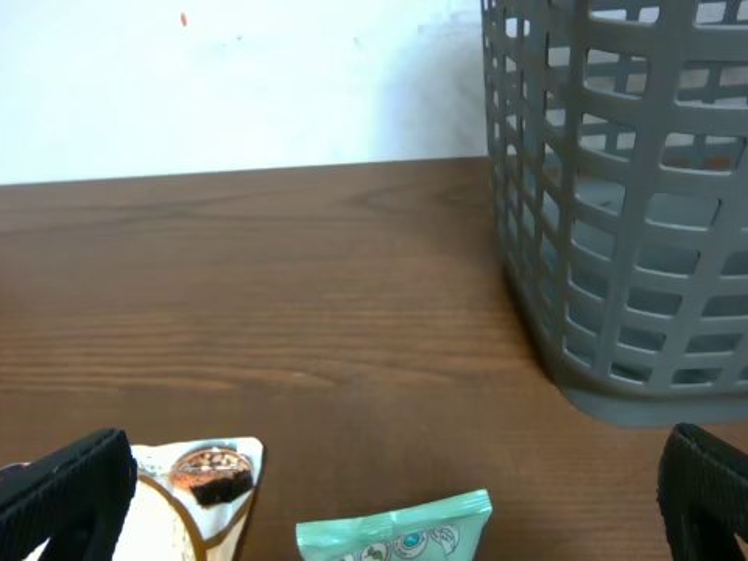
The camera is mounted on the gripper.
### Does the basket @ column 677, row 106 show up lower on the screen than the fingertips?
No.

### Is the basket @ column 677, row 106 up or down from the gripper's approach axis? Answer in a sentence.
To aim directly at the basket @ column 677, row 106, the end effector must shift, in its own frame, up.

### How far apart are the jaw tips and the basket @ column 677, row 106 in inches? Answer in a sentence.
The basket is located 5.8 inches from the end effector's fingertips.

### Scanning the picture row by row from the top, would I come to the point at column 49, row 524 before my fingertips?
No.

